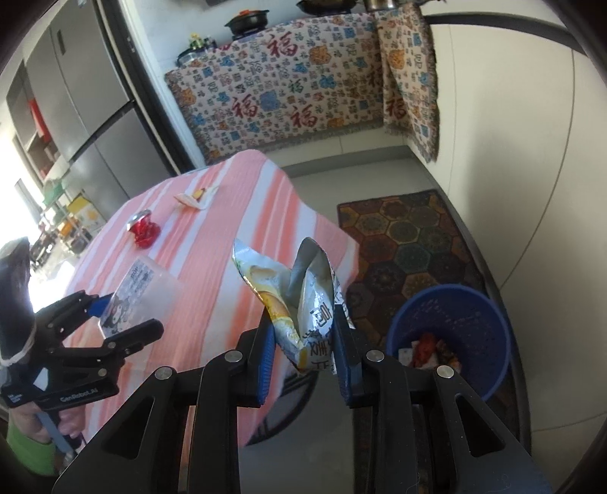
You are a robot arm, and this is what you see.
Is it the spot at pixel x=475, y=206 or the spot at pixel x=304, y=218 that's closer to the camera?
spot at pixel x=304, y=218
Where along the depth axis is the spot at pixel x=255, y=78, counting from the camera? In m, please. Just the number.
0.785
The spot at pixel x=403, y=89 — depth? In m, please. Just the number.
0.672
Which sits closer to the camera, the spot at pixel x=106, y=314 or the spot at pixel x=428, y=320, in this frame?
spot at pixel x=106, y=314
Give me the depth of the spot at pixel x=470, y=91. In m, please. Just the number.
0.372
